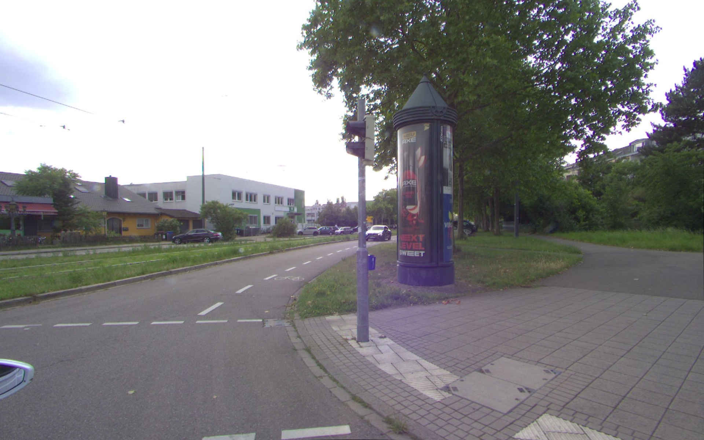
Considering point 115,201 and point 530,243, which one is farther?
point 115,201

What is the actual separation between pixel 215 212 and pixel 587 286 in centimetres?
3874

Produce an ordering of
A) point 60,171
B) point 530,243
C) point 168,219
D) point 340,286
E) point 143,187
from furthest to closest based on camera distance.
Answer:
1. point 143,187
2. point 168,219
3. point 60,171
4. point 530,243
5. point 340,286

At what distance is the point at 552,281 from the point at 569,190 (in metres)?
27.1

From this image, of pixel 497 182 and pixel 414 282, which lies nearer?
pixel 414 282

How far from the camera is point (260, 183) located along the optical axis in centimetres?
6559

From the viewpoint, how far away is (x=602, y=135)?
558 inches

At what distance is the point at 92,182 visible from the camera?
47567mm

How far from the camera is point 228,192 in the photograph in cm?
5715

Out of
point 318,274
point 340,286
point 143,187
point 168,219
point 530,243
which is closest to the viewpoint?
point 340,286

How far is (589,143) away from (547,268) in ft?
21.0

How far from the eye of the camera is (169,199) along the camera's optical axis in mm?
58654

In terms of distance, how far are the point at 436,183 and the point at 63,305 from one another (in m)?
8.28

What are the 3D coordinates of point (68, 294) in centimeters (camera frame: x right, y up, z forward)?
(-610, -140, 775)

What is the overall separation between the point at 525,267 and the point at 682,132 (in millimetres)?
32975

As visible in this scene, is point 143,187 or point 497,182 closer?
point 497,182

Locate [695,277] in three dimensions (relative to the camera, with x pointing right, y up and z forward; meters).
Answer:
(10.08, -1.44, 10.60)

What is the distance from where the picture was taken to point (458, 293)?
8.53 m

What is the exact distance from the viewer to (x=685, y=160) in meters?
27.3

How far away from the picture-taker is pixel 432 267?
29.6ft

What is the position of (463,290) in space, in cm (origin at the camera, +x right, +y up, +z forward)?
(279, -153, 902)

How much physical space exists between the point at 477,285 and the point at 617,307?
10.9 feet

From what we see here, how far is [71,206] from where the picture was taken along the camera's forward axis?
32.9 meters
